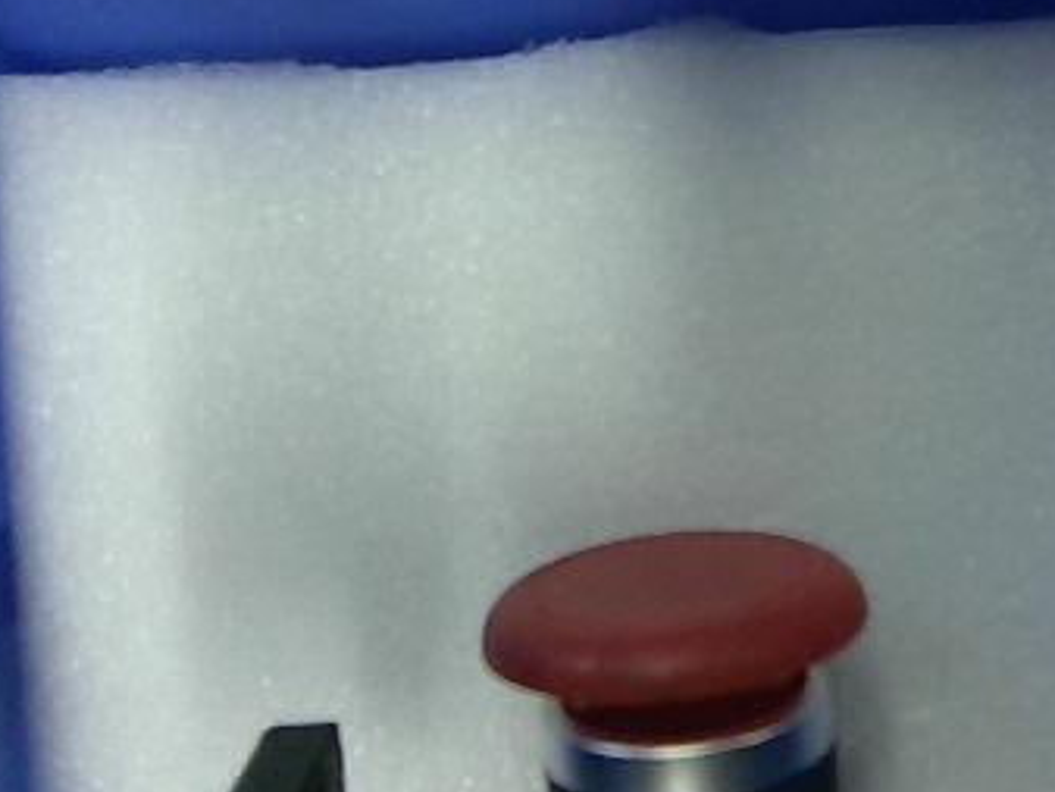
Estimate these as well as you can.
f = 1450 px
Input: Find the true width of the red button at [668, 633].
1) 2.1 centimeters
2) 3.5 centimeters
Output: 2
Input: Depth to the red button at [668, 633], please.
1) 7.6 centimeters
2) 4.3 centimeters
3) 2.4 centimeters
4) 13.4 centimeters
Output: 4
